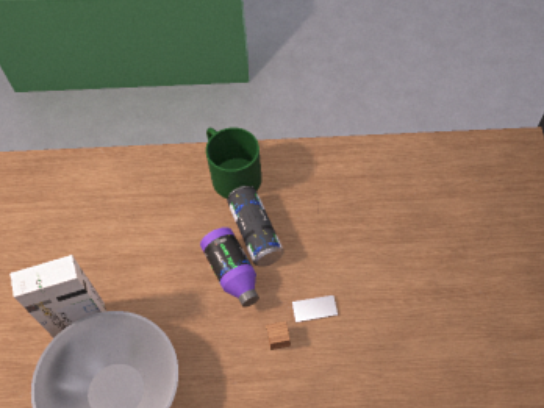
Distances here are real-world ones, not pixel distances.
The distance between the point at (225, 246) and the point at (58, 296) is 10.3 inches.
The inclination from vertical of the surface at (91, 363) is 50 deg.
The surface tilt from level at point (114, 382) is 0 deg.
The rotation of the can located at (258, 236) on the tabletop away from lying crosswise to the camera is 68 deg.
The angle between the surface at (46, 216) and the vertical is 90 deg.
